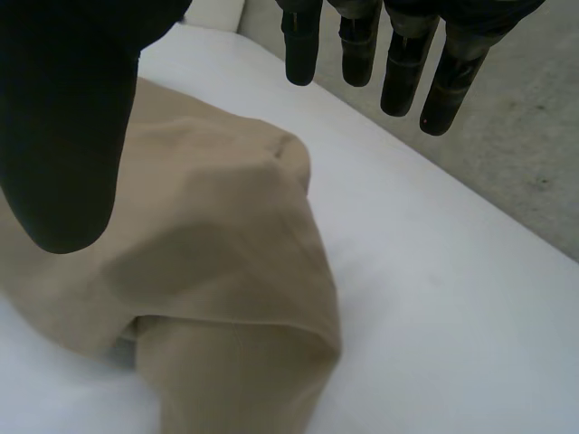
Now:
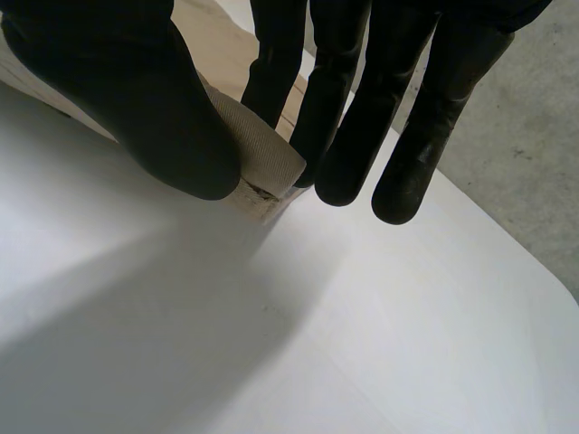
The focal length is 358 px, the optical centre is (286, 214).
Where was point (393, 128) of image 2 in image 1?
[519, 223]
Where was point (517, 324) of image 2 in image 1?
out of view
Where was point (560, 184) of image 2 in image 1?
out of view
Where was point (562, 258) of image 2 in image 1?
out of view
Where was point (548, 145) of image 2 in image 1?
out of view
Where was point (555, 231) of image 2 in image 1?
out of view
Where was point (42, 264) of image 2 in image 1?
out of view
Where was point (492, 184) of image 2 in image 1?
out of view
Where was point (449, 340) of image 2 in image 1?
out of view
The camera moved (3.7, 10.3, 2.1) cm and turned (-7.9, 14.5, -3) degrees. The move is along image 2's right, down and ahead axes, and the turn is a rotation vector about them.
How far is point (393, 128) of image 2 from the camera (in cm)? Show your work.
Same point in image 1: (519, 223)
Lens distortion: small
With the camera's turn undone = (519, 223) rotated by (7.9, -14.5, 3) degrees = (407, 184)
Disparity in y = 184 − 128 = 56 px
Pixels from centre = 184 − 214 = -30 px
Depth = (focal length × move down − pixels from centre × move ahead) / disparity = (358 × 10.3 − (-30) × 2.1) / 56 = (3687.4 − (-63)) / 56 = 3750.4 / 56 = 67.0 cm
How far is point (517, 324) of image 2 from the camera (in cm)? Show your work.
Same point in image 1: out of view, so can't triangulate
Depth by eye ≈ 37.3 cm
